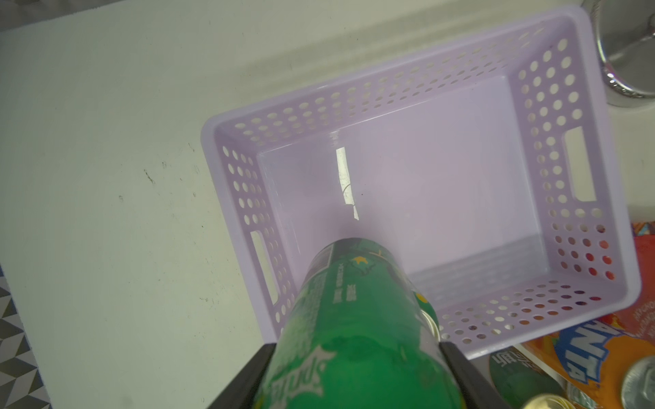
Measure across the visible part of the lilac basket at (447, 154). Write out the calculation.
Real size ≈ 25.2 cm
Edges: (389, 62), (480, 354)
Size in the image = √((480 − 389)² + (354 − 62)²) = 306 px
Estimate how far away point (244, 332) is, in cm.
28.5
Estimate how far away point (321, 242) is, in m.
0.278
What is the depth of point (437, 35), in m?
0.271
